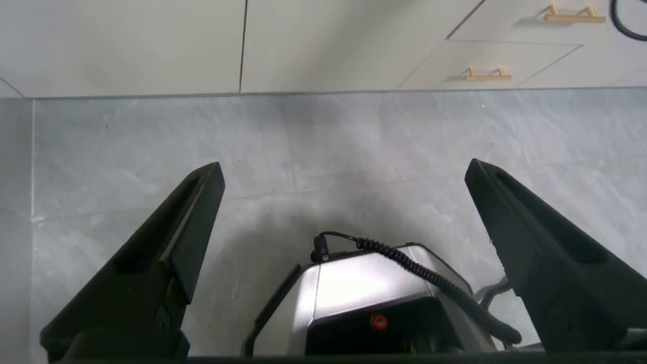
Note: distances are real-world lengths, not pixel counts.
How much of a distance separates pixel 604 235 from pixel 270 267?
112.7 centimetres

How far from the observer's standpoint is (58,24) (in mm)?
455

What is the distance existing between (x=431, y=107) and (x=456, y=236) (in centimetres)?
39.0

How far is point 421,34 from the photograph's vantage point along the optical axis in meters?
0.632

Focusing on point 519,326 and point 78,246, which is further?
point 519,326

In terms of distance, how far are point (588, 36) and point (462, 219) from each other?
53.0cm

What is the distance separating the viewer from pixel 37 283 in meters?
0.635

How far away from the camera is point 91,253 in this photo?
0.673m

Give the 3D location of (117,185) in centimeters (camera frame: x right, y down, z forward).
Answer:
(-44.3, -0.2, 71.8)

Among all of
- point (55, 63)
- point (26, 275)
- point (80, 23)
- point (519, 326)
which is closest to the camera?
point (80, 23)

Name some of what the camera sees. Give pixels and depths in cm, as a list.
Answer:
- grey floor (302,142): 86.2 cm

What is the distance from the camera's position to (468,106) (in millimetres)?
1044

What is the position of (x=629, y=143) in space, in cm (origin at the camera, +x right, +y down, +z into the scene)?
(117.3, -16.4, 122.9)

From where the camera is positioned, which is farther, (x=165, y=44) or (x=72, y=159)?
(x=72, y=159)

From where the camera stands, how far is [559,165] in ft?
3.617

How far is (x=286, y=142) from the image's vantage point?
0.851 m

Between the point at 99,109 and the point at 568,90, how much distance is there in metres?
1.499

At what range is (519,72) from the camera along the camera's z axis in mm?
867
